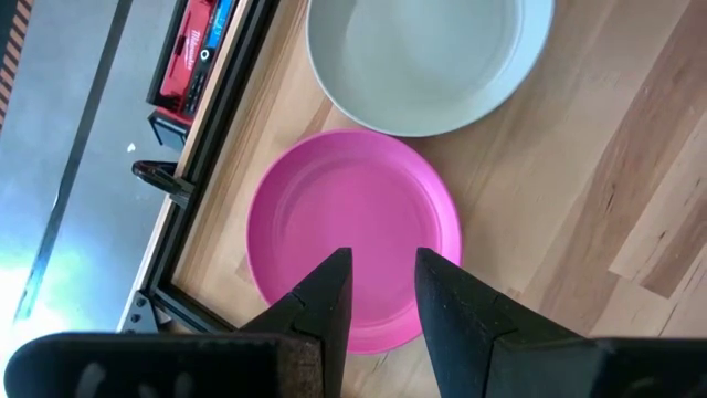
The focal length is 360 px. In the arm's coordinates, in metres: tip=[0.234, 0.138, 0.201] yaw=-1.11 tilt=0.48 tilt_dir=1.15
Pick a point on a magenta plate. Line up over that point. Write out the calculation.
Magenta plate: at (354, 221)
Where the gripper would land: (444, 228)
Offset right in the image ≈ -0.083 m
Offset up in the image ≈ 0.004 m
Image right, in the arm's axes = (cos(yaw), sin(yaw)) = (cos(-1.11), sin(-1.11)) = (0.445, -0.896)
Image up, in the arm's axes = (-sin(yaw), cos(yaw)) = (0.896, 0.445)
Move = offset right × image right + offset up × image up = -0.083 × (0.445, -0.896) + 0.004 × (0.896, 0.445) = (-0.033, 0.076) m
New position = tip + move = (0.234, 0.138) + (-0.033, 0.076) = (0.201, 0.214) m
Distance to move = √((-0.033)² + 0.076²) = 0.083 m
Lined up already (within 0.02 m)? 0.083 ≥ 0.02, so no
